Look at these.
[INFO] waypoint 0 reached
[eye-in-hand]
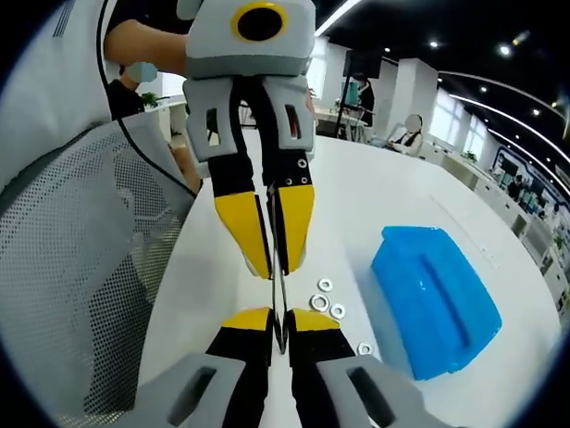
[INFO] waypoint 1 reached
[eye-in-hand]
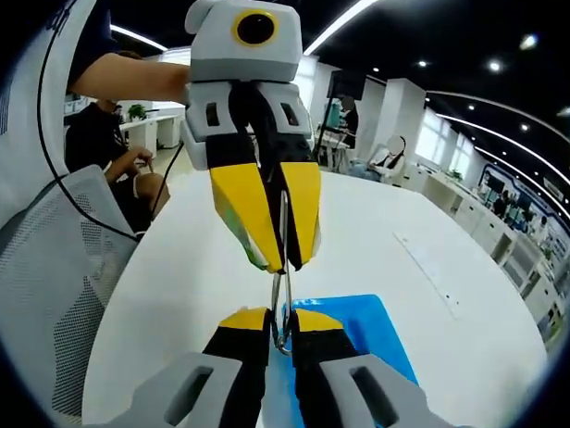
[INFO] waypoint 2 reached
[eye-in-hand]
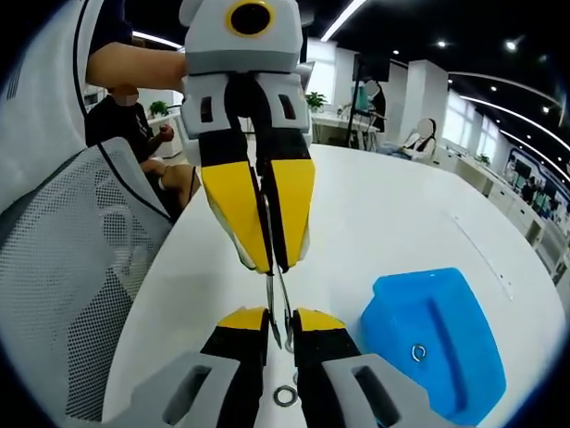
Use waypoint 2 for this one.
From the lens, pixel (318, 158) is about 581 mm away.
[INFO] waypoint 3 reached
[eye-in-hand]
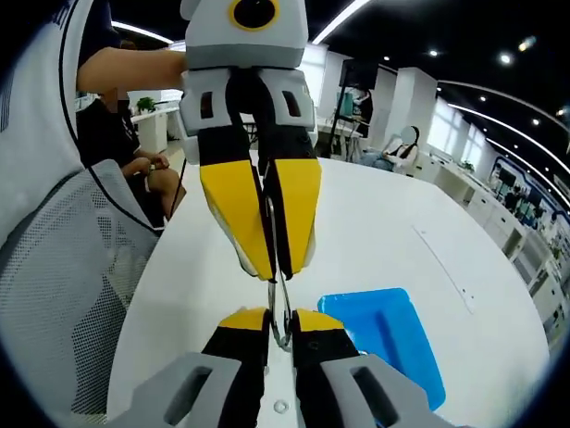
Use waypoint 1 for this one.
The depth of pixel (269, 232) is 80 mm.
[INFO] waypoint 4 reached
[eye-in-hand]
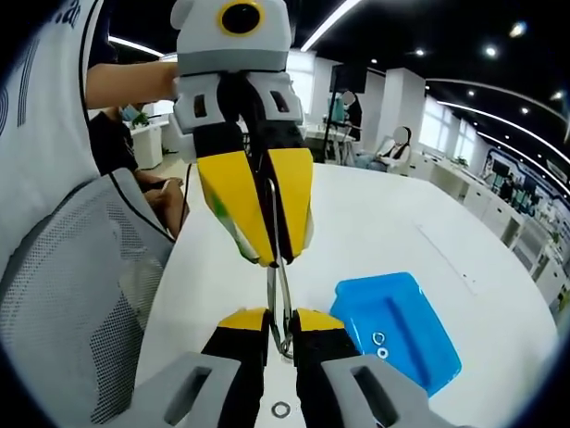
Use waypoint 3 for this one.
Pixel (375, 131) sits 4055 mm from the camera.
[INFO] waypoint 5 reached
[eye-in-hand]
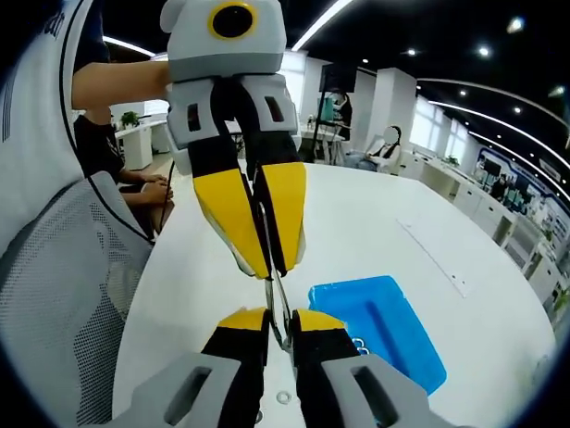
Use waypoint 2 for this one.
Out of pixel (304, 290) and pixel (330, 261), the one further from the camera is pixel (330, 261).
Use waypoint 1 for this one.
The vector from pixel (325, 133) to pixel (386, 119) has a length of 2553 mm.
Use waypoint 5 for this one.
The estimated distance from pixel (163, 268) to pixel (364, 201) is 543 mm.
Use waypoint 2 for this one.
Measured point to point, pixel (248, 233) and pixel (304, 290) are 136 mm apart.
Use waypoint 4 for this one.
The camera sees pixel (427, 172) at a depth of 2562 mm.
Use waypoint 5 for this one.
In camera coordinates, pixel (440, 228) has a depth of 496 mm.
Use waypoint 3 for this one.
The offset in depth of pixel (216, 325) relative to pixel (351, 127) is -1942 mm.
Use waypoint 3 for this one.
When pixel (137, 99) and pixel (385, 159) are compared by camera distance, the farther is pixel (137, 99).
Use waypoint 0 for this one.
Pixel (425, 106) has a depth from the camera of 2998 mm.
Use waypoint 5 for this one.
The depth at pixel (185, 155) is 83 mm.
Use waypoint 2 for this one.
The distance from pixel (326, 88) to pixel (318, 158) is 4024 mm.
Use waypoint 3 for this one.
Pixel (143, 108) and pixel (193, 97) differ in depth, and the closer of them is pixel (193, 97).
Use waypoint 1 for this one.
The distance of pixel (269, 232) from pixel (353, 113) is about 2996 mm.
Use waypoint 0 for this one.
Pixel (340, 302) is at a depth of 172 mm.
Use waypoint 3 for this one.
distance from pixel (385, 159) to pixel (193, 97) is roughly 2544 mm
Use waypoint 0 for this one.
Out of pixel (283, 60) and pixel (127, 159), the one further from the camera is pixel (127, 159).
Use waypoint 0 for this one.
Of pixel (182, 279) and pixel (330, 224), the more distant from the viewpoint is pixel (330, 224).
